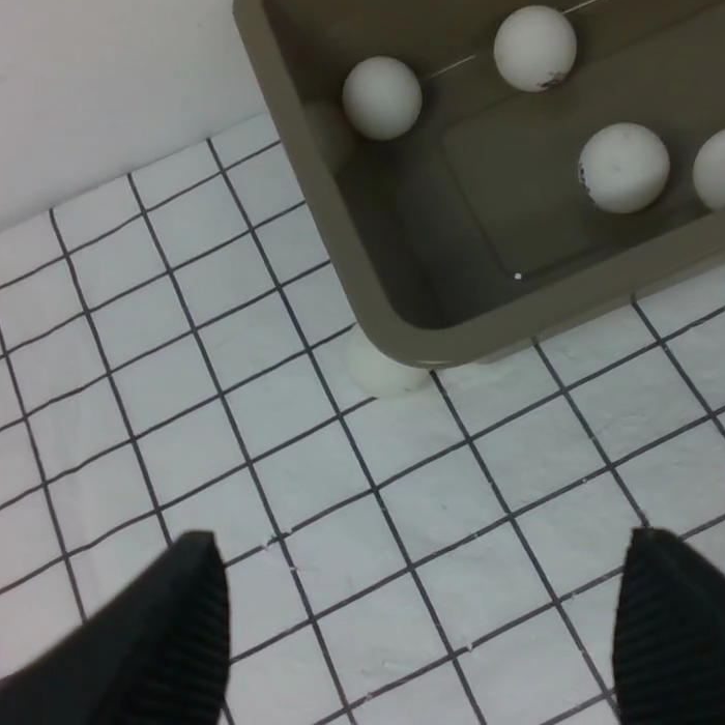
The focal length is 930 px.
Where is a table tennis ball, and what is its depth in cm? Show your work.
Pixel: (537, 37)
Edges: (494, 48), (576, 48)
Apparent size = 576 - 494 = 82 px
Real size ≈ 4.0 cm
Distance = focal length * real size / apparent size = 930 * 4.0 / 82 = 45.4 cm
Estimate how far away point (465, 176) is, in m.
0.467
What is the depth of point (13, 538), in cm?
44.0
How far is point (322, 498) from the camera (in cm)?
41.6
